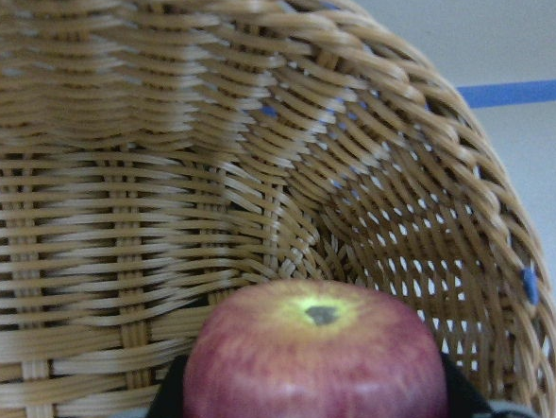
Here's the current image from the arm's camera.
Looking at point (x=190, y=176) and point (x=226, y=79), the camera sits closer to point (x=226, y=79).
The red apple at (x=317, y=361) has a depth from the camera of 114 millimeters.
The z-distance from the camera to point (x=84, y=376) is 155 millimeters.
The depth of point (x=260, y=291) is 142 millimeters.
